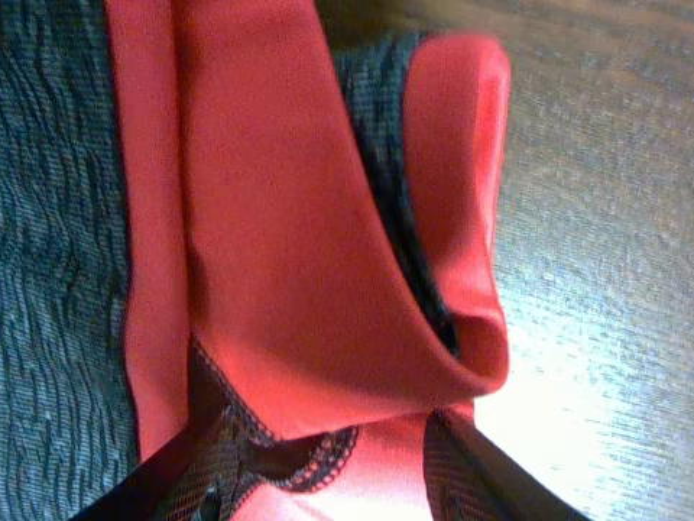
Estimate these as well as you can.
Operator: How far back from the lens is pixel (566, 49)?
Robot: The distance between the lens and pixel (566, 49) is 11.1 cm.
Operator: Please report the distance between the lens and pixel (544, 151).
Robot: In camera coordinates, pixel (544, 151) has a depth of 12.0 cm.
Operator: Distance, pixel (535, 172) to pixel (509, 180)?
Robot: The Euclidean distance from pixel (535, 172) to pixel (509, 180) measures 0.7 cm.
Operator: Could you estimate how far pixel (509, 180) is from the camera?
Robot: Pixel (509, 180) has a depth from the camera of 12.3 cm.
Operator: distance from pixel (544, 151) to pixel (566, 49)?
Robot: Taking depth into account, pixel (544, 151) and pixel (566, 49) are 2.4 cm apart.
